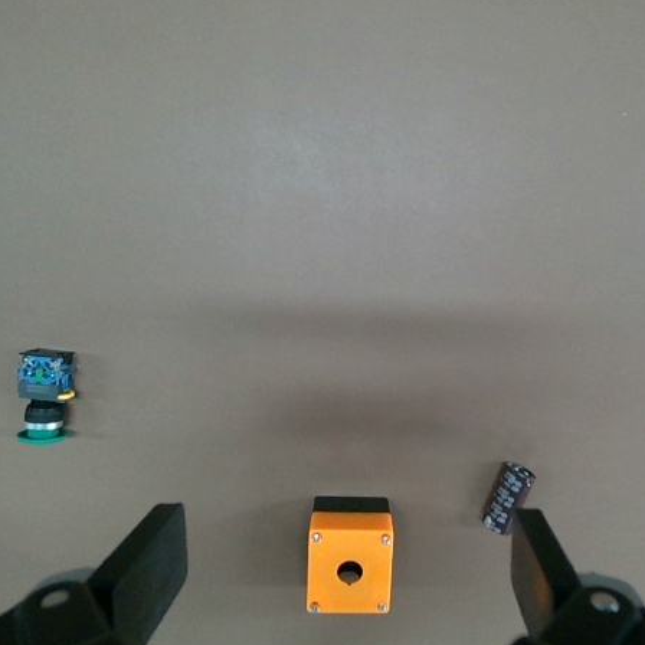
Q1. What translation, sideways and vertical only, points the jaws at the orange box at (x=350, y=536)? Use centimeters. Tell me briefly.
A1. Roughly 2.1 centimetres left and 15.9 centimetres down.

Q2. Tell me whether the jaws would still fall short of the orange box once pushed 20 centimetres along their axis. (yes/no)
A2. Yes

